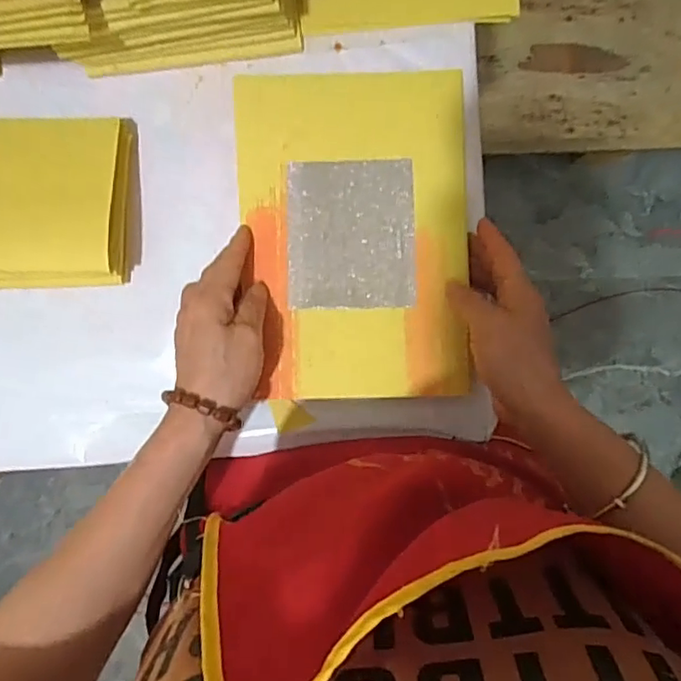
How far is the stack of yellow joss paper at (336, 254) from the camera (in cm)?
40.8
